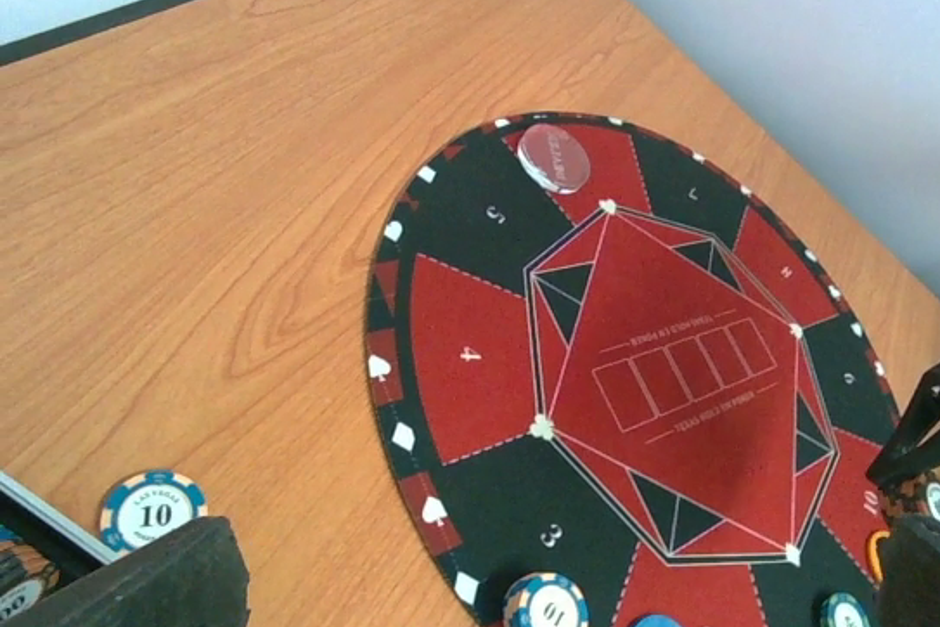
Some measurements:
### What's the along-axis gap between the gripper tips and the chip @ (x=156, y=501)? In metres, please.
0.157

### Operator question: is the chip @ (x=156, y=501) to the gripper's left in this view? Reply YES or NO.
YES.

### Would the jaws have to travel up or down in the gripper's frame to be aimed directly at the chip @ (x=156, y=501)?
down

